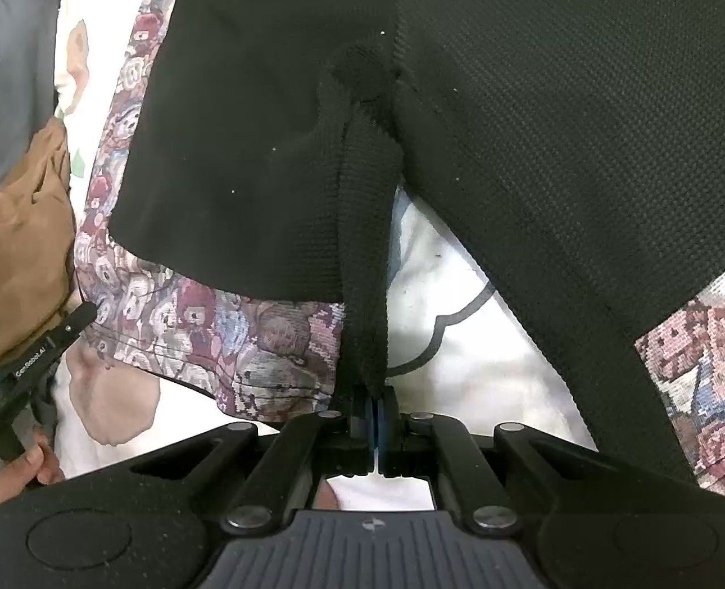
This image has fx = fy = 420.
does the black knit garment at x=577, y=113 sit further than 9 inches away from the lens nope
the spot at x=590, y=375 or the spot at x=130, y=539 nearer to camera the spot at x=130, y=539
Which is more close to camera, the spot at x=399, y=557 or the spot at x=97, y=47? the spot at x=399, y=557
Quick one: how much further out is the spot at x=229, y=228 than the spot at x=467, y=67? 3 inches
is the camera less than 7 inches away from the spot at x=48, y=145 nope
